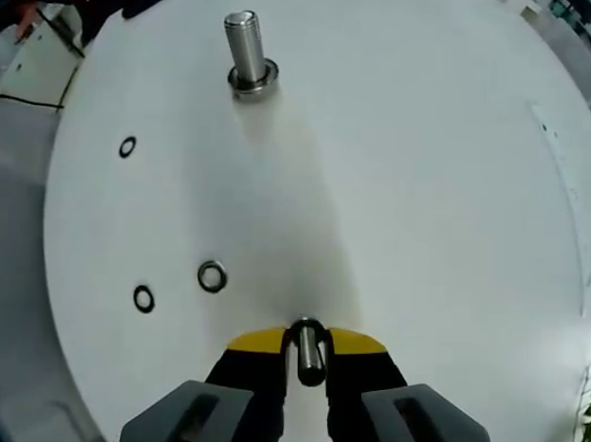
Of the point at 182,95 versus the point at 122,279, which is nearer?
the point at 122,279

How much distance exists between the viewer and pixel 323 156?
0.476ft

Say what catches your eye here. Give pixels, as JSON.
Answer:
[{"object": "small bolt", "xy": [308, 349]}]

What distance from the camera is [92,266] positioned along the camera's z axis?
133 mm

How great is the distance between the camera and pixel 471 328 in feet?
0.397

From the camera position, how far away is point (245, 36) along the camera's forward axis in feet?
0.334

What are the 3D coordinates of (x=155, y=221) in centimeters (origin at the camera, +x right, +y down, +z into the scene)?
(-9.2, 0.0, 13.9)

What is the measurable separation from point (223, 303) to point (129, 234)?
0.083 m

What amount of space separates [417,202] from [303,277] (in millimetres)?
85

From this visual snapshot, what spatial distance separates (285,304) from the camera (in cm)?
12.8

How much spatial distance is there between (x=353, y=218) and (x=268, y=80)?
0.345ft

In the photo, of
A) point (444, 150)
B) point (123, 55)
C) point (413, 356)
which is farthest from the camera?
point (123, 55)

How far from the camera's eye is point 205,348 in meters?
0.123

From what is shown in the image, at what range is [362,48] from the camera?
6.56 inches

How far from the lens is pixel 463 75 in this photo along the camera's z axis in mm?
164

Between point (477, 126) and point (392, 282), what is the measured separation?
156mm

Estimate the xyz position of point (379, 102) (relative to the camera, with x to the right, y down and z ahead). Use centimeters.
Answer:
(6.2, -8.7, 15.4)

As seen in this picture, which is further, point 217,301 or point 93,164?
point 93,164
